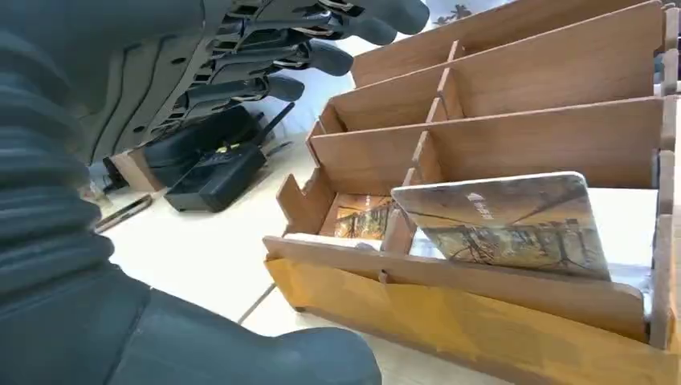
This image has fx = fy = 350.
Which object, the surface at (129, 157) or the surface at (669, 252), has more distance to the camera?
Seen from the camera, of the surface at (129, 157) and the surface at (669, 252) the further one is the surface at (129, 157).
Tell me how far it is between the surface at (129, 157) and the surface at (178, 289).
Measured point to point, the surface at (129, 157) and the surface at (178, 289) are 625 mm apart.
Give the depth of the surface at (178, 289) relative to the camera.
The photo places the surface at (178, 289) at a depth of 363 mm.
